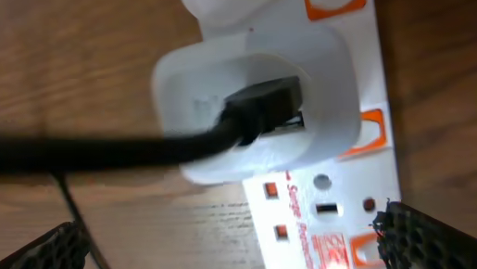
Question: how far is the long white plastic socket strip in front of gripper along the direction its pointing
Give it in centimeters.
Answer: The long white plastic socket strip is 3.4 cm ahead.

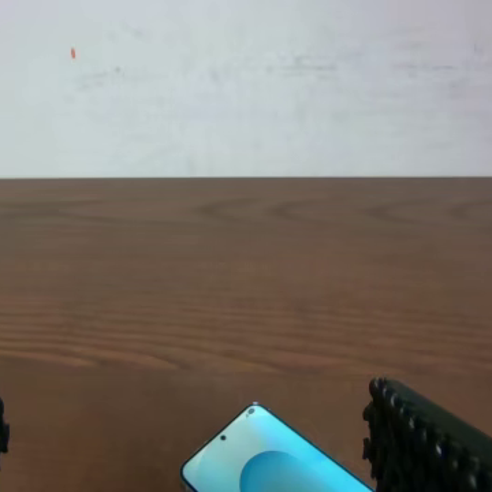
Question: how far is the phone in front of gripper along the direction its pointing
Give it in centimeters.
Answer: The phone is 10.2 cm ahead.

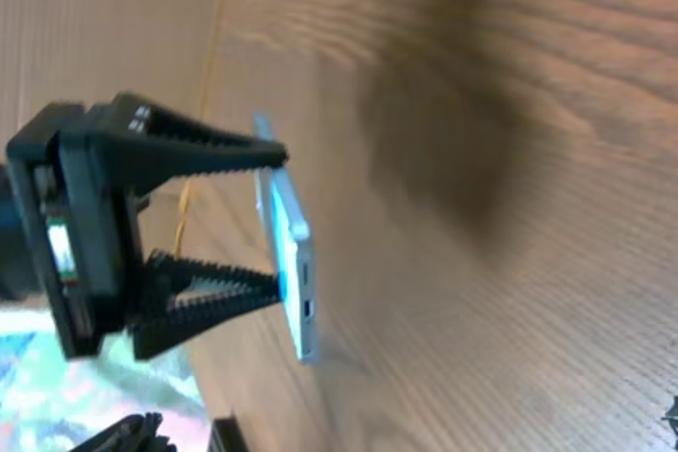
Question: how far is the phone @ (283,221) in front of gripper along the direction its pointing
Give it in centimeters.
Answer: The phone is 12.4 cm ahead.

